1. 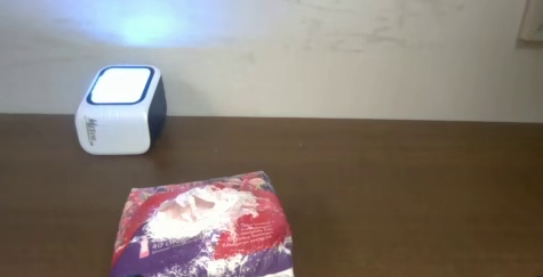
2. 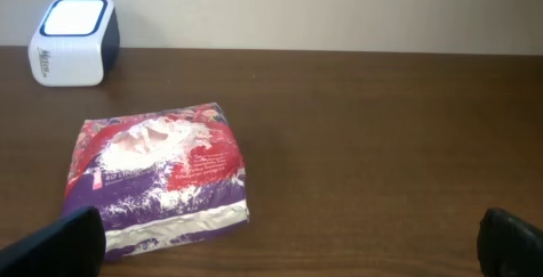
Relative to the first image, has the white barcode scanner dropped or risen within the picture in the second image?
risen

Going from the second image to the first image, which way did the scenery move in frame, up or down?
down

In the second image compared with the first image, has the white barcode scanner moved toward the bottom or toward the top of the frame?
toward the top

